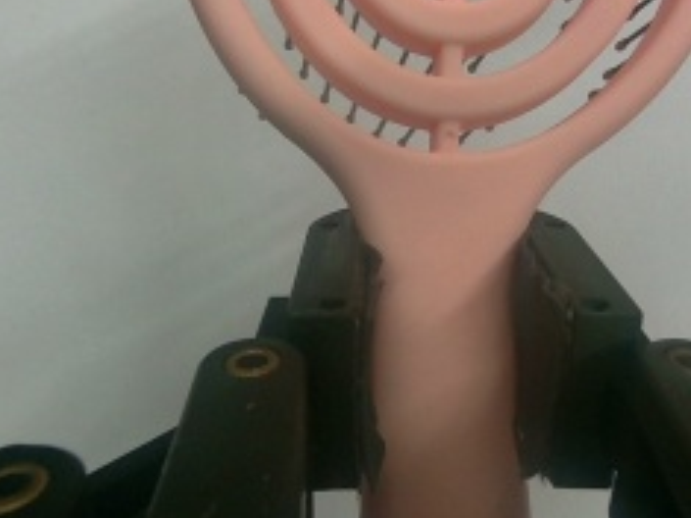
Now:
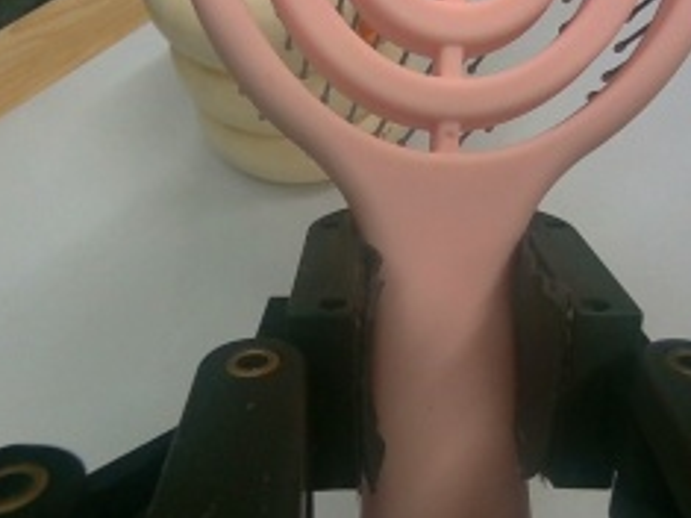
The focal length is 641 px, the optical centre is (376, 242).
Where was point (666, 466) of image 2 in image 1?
on the gripper
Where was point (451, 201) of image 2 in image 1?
moved
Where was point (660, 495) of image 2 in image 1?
on the gripper
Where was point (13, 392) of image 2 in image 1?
[194, 65]
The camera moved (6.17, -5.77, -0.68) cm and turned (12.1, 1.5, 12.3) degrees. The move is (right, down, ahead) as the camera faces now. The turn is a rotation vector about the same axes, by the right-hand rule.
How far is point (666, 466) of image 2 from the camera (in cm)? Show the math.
Match in image 1: it moves with the camera, so can't triangulate
Depth by eye ≈ 6.1 cm
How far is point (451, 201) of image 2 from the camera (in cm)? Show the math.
Match in image 1: it moved, so can't triangulate
Depth by eye ≈ 7.8 cm
